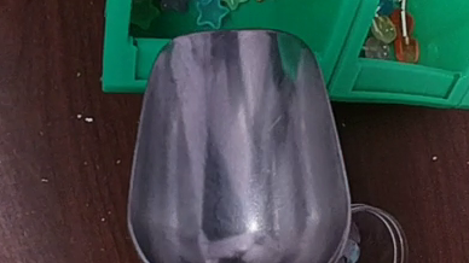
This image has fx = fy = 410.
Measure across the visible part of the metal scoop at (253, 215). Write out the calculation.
True size ≈ 5.5 cm
Endpoints: (128, 215), (348, 215)
Apparent size = 348 − 128 = 220 px
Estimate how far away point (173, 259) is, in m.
0.089
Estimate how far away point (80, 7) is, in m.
0.274
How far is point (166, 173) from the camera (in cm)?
9.6
